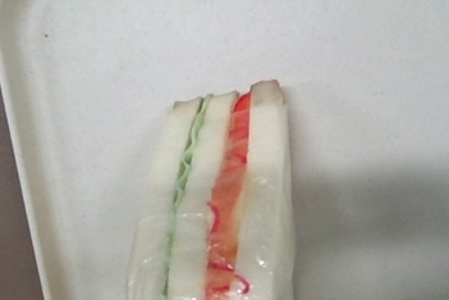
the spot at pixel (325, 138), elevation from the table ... 0.0 centimetres.
